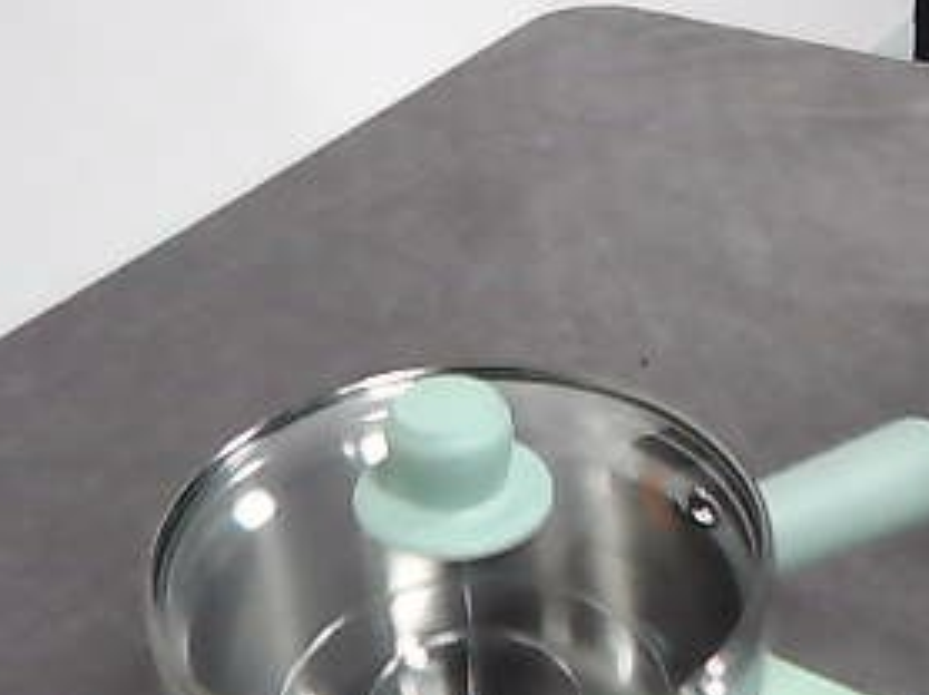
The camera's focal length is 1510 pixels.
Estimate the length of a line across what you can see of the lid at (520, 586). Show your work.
True size ≈ 15.2 cm
Opposite edges: (152, 586), (763, 586)
Apparent size = 763 - 152 = 611 px
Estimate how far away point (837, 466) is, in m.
0.442
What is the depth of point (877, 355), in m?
0.696
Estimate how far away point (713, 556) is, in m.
0.406
